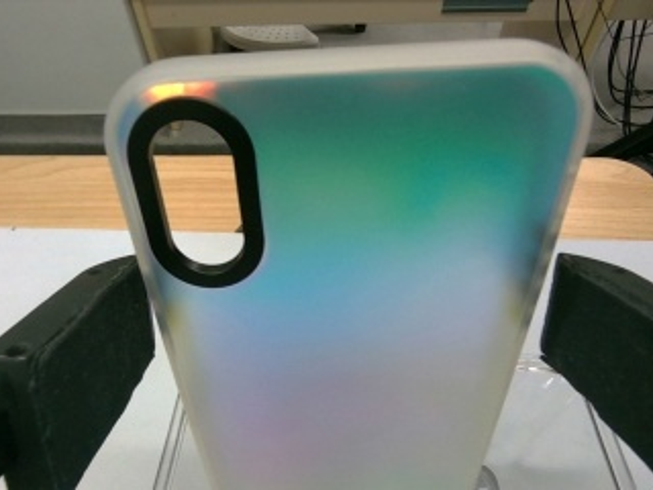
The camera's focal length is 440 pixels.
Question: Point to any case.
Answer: (347, 276)

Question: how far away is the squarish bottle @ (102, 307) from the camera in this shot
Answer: no squarish bottle in view

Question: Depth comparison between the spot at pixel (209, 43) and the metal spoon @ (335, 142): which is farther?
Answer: not visible

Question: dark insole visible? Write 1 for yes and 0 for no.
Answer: 0

